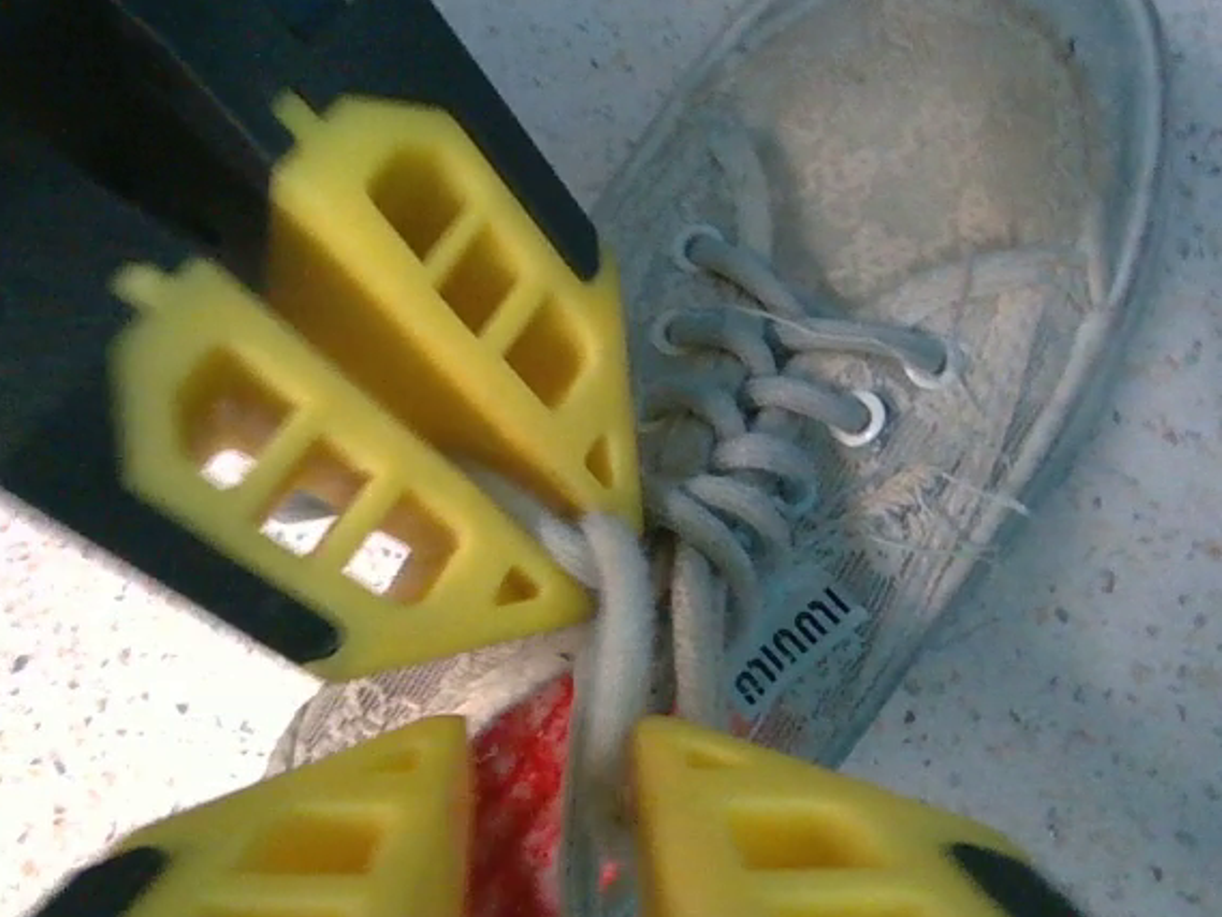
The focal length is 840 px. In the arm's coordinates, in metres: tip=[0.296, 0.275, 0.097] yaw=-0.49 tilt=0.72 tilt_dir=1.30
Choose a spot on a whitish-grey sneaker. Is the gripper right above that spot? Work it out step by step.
Whitish-grey sneaker: at (922, 159)
Spot straight below the gripper: (556, 755)
Offset right in the image ~ 0.059 m
Offset up in the image ~ 0.094 m
Image right, in the arm's axes = (cos(yaw), sin(yaw)) = (cos(-0.49), sin(-0.49)) = (0.882, -0.471)
Image up, in the arm's axes = (-sin(yaw), cos(yaw)) = (0.471, 0.882)
Move = offset right * image right + offset up * image up = 0.059 * (0.882, -0.471) + 0.094 * (0.471, 0.882) = (0.096, 0.055) m
New position = tip + move = (0.296, 0.275) + (0.096, 0.055) = (0.392, 0.330) m
Length of the move = sqrt(0.096**2 + 0.055**2) = 0.111 m
Lined up (within 0.02 m)? 0.111 >= 0.02, so no
